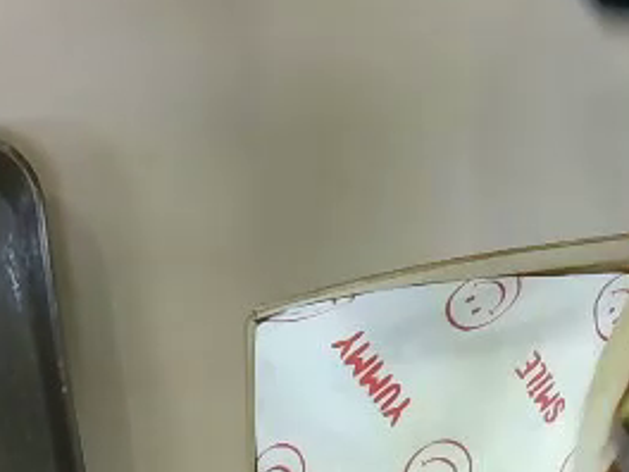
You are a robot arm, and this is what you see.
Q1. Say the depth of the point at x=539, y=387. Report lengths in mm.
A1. 169 mm

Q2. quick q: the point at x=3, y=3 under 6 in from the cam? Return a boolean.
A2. false

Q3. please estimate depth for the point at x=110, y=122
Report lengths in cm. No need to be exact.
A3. 36 cm

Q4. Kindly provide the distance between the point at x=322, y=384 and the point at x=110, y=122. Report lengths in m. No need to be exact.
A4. 0.24 m

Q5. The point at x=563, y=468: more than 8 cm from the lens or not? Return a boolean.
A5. true

